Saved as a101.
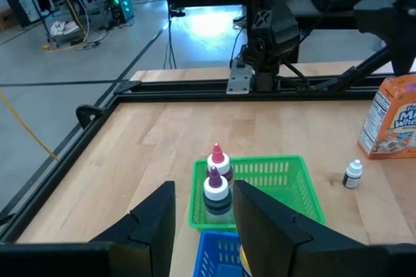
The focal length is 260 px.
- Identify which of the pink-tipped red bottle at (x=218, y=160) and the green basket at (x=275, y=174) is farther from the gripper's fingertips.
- the green basket
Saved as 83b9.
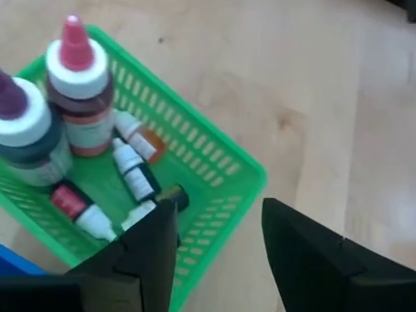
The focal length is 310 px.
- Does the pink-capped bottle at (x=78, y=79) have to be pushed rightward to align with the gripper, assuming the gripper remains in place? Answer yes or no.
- yes
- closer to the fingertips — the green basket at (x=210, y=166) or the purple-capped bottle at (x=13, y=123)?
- the purple-capped bottle
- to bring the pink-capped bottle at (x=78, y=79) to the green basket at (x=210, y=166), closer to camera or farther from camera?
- farther
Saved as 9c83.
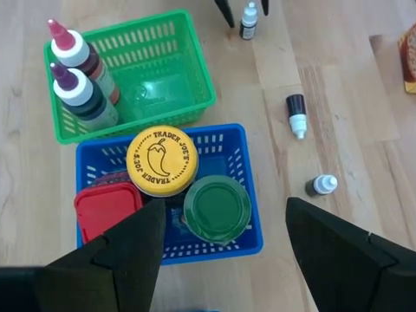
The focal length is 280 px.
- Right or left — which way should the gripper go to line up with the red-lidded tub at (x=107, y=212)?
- left
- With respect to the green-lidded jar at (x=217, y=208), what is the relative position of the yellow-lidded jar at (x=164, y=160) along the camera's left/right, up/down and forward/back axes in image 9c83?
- left: 0.035 m / up: 0.031 m / forward: 0.009 m
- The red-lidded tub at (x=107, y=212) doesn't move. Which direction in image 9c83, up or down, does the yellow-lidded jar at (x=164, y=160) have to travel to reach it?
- down
